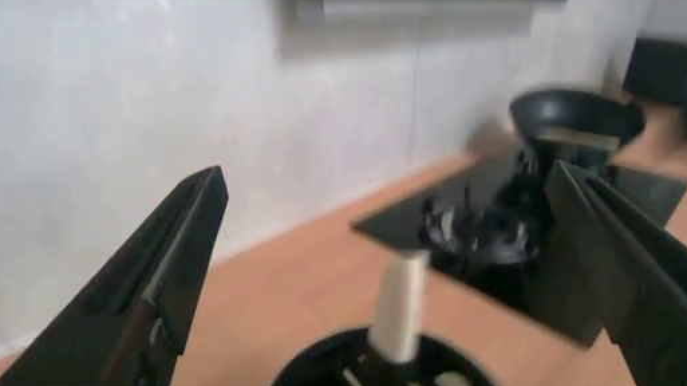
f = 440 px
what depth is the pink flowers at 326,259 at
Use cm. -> The camera can't see the pink flowers from here.
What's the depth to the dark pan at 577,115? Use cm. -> Looks like 102.4 cm.
